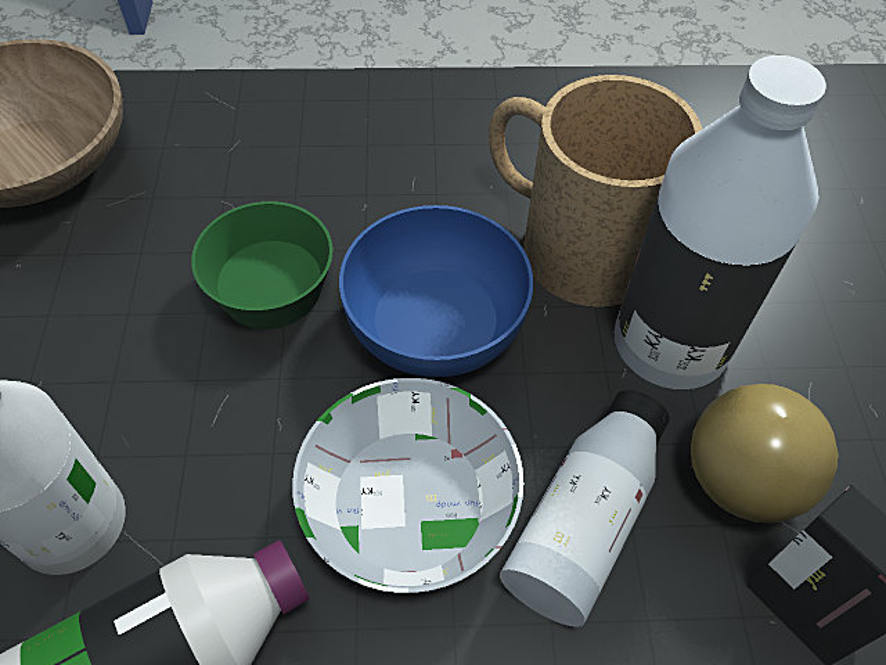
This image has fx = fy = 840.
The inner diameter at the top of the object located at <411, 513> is 0.107 metres.
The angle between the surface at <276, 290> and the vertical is 90 degrees.
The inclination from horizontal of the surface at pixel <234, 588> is 33 degrees.
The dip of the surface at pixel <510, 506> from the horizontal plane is 62 degrees.
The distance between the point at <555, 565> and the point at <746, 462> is 0.100 metres.
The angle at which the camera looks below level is 56 degrees.
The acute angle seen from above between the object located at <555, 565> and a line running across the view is 59 degrees.
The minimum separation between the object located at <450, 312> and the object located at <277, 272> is 0.010 metres.
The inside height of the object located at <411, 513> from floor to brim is 0.028 metres.
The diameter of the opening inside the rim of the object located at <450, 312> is 0.102 metres.
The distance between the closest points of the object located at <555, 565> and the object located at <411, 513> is 0.005 metres.
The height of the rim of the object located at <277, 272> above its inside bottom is 0.025 metres.
